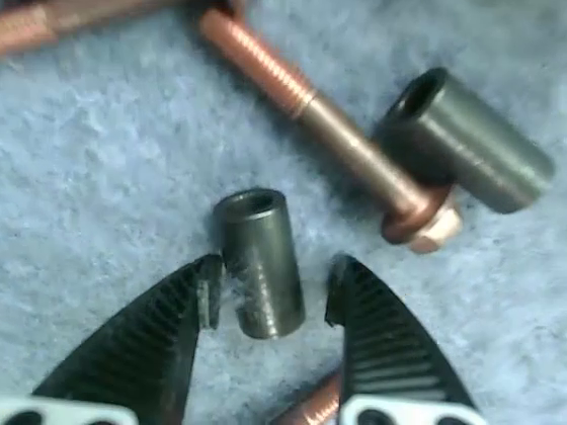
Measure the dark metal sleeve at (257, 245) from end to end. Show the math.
True size ≈ 3.6 cm
Endpoints: (247, 191), (276, 337)
Size in pixels = √((276 − 247)² + (337 − 191)²) = 149 px
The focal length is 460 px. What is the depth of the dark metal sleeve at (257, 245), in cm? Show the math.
Distance from the camera = focal length × true size ÷ size in pixels = 460 × 3.6 ÷ 149 = 11.1 cm
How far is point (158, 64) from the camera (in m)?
0.106
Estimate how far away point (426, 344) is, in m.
0.090
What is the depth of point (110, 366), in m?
0.085
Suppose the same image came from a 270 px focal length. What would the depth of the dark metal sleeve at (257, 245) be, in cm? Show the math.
Distance from the camera = focal length × true size ÷ size in pixels = 270 × 3.6 ÷ 149 = 6.5 cm
